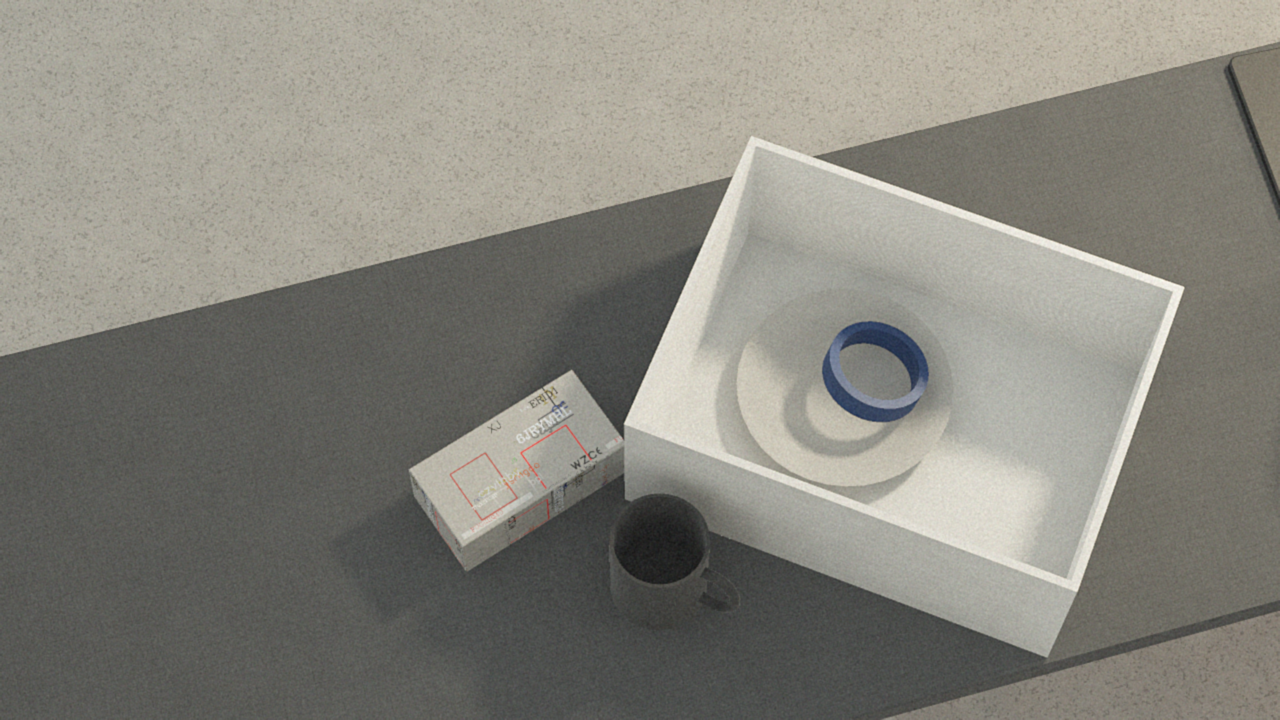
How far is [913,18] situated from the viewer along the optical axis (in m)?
3.367

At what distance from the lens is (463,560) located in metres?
2.311

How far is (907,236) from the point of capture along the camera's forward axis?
235.8 cm

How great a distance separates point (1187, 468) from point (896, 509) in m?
0.269

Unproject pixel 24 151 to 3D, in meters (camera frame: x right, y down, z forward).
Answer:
(-0.771, -0.261, 3.281)

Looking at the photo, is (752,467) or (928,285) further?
(928,285)

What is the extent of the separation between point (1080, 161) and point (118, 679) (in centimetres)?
101.9

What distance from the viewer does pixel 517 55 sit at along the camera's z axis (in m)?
3.342

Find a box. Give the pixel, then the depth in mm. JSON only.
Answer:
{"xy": [518, 470], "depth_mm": 2304}

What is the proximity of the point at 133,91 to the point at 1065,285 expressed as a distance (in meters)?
1.449

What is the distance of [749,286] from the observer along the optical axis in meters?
2.448

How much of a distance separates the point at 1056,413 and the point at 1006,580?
0.861 feet

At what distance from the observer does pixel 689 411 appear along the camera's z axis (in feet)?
7.856

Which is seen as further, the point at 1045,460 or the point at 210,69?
the point at 210,69

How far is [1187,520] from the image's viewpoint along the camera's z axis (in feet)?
7.724

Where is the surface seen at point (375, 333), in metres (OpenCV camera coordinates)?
(-0.245, -0.025, 2.430)

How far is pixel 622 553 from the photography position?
232.4cm

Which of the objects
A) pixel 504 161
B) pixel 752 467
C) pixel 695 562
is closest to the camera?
pixel 752 467
